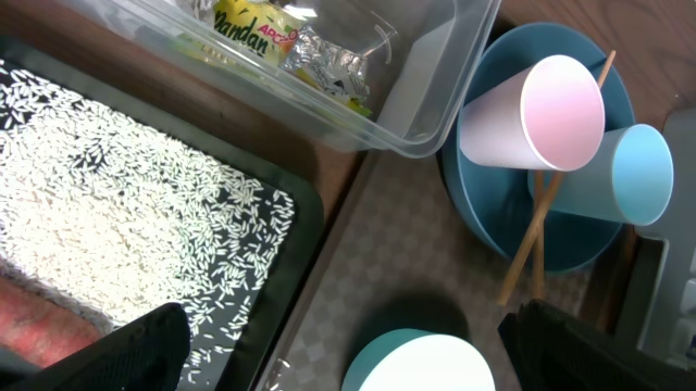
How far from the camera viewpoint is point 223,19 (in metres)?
0.229

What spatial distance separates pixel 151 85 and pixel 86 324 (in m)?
0.149

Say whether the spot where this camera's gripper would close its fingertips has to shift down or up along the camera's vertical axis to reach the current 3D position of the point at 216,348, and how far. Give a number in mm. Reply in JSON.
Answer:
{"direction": "down", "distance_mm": 69}

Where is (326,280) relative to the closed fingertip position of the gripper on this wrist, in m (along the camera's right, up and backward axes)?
(-0.017, -0.029, -0.168)

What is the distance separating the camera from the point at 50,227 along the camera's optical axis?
0.664 ft

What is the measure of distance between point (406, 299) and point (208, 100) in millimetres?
211

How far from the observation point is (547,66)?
229 mm

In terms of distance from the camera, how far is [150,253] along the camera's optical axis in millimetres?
221

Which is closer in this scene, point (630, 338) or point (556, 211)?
point (556, 211)

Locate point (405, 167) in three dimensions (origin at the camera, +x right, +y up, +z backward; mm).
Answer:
(44, 23, -287)

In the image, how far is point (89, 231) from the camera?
0.209 metres

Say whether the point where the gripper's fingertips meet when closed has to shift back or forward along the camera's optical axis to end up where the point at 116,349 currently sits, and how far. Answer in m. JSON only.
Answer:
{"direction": "back", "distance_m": 0.027}

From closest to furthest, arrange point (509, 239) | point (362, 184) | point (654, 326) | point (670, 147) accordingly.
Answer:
point (362, 184)
point (509, 239)
point (654, 326)
point (670, 147)

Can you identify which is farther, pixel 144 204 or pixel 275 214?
pixel 275 214

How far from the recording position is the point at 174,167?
22.7 centimetres

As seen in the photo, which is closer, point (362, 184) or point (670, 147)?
point (362, 184)

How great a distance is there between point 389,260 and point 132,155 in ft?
0.639

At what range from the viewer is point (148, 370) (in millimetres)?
79

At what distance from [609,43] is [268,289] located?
432 millimetres

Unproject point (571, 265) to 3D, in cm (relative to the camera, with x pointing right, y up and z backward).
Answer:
(18.3, -5.8, -29.1)

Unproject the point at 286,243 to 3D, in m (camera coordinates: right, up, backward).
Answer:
(-0.046, -0.034, -0.253)

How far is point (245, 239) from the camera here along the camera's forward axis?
24.3cm

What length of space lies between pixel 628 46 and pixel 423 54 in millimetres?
301

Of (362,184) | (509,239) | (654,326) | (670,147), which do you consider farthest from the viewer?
(670,147)

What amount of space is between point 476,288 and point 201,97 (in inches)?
10.65

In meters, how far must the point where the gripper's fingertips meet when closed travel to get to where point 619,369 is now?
0.059

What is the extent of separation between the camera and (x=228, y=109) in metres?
0.241
